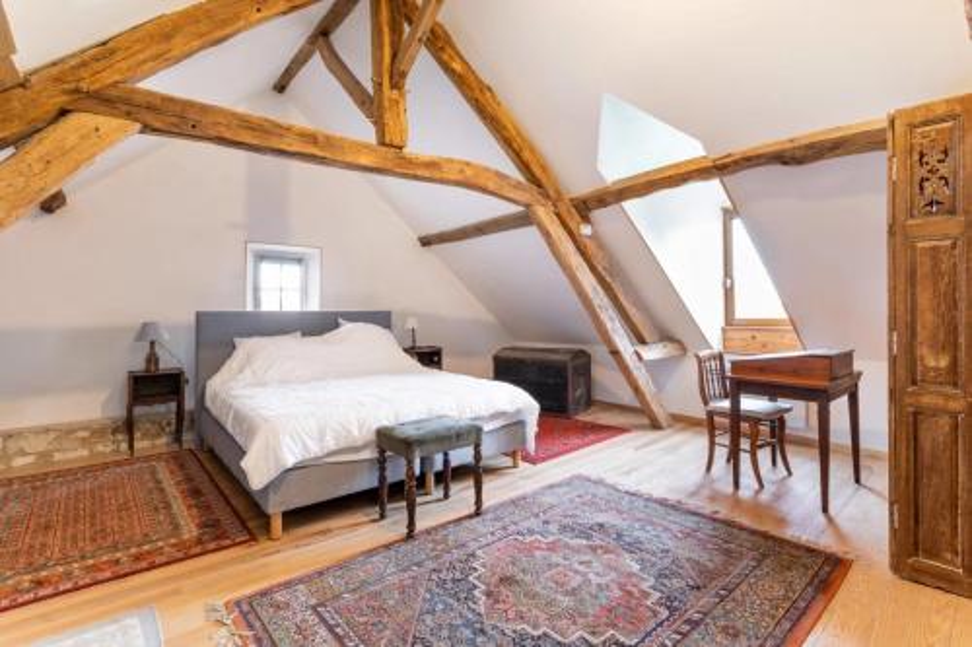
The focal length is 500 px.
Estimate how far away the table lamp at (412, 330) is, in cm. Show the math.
Edges: (412, 316), (410, 347)
Physical size ≈ 35.9 cm
Apparent size = √((412 - 410)² + (347 - 316)²) = 31 px
Distance = focal length × physical size / apparent size = 500 × 35.9 / 31 = 579.0 cm
